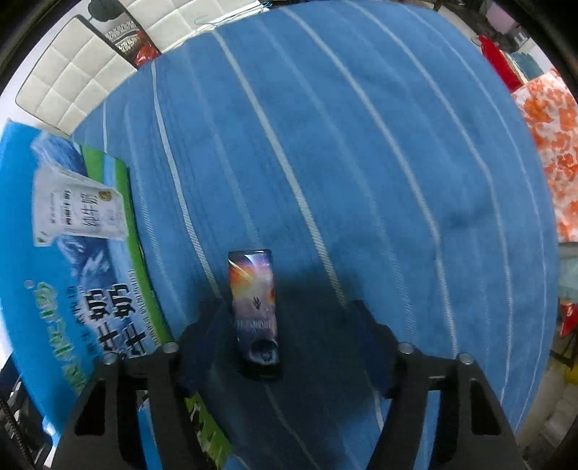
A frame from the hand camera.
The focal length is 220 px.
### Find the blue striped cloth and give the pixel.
(361, 145)

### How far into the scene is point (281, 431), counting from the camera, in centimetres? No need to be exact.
12 centimeters

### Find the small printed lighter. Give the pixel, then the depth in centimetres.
(255, 300), 10 centimeters

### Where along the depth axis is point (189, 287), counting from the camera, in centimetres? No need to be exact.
12 centimeters

